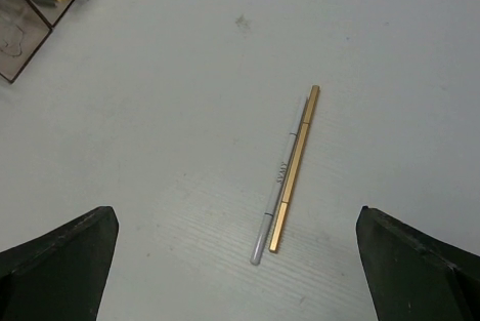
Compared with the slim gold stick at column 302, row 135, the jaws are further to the left in the image.
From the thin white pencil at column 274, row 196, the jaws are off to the left as seen in the photo.
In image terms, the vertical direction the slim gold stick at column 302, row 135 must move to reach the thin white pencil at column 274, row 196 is down.
